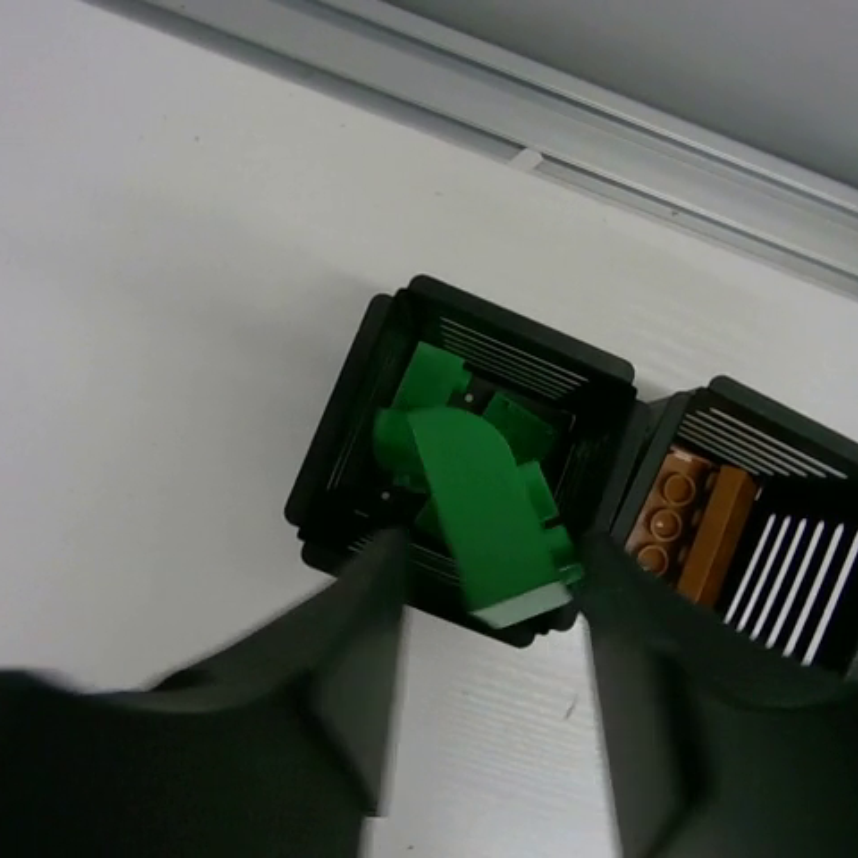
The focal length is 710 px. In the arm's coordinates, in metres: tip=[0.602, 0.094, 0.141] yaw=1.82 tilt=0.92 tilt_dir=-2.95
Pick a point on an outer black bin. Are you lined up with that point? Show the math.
Outer black bin: at (345, 499)
Going straight down, the gripper lands at: (494, 539)
Error right in the picture ≈ -0.044 m
Error up in the picture ≈ 0.007 m
Picture right, in the arm's axes = (cos(yaw), sin(yaw)) = (cos(1.82), sin(1.82)) = (-0.247, 0.969)
Picture up, in the arm's axes = (-sin(yaw), cos(yaw)) = (-0.969, -0.247)
Move = error right × picture right + error up × picture up = -0.044 × (-0.247, 0.969) + 0.007 × (-0.969, -0.247) = (0.004, -0.044) m
Goal = tip + move = (0.602, 0.094) + (0.004, -0.044) = (0.606, 0.050) m
Length of the move = √(0.004² + (-0.044)²) = 0.044 m
Lined up (within 0.02 m)? 0.044 ≥ 0.02, so no
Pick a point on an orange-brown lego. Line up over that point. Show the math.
Orange-brown lego: at (731, 501)
Going straight down, the gripper lands at: (494, 539)
Error right in the picture ≈ 0.103 m
Error up in the picture ≈ 0.004 m
Picture right, in the arm's axes = (cos(yaw), sin(yaw)) = (cos(1.82), sin(1.82)) = (-0.247, 0.969)
Picture up, in the arm's axes = (-sin(yaw), cos(yaw)) = (-0.969, -0.247)
Move = error right × picture right + error up × picture up = 0.103 × (-0.247, 0.969) + 0.004 × (-0.969, -0.247) = (-0.029, 0.099) m
Goal = tip + move = (0.602, 0.094) + (-0.029, 0.099) = (0.573, 0.193) m
Length of the move = √((-0.029)² + 0.099²) = 0.103 m
Lined up before the move (within 0.02 m)? 0.103 ≥ 0.02, so no
